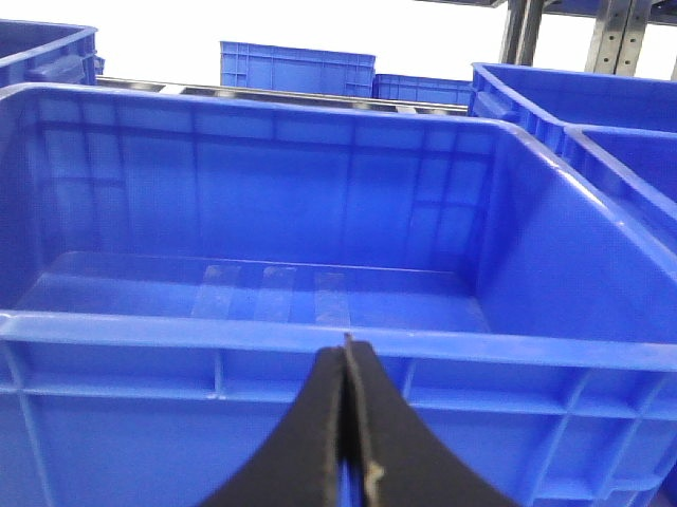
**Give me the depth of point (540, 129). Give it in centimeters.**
51.1 centimeters

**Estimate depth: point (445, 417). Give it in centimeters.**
20.1 centimeters

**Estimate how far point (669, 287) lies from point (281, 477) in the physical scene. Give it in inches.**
9.6 inches

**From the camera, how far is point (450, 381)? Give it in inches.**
7.6 inches

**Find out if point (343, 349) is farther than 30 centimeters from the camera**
no

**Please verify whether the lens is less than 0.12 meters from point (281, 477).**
yes

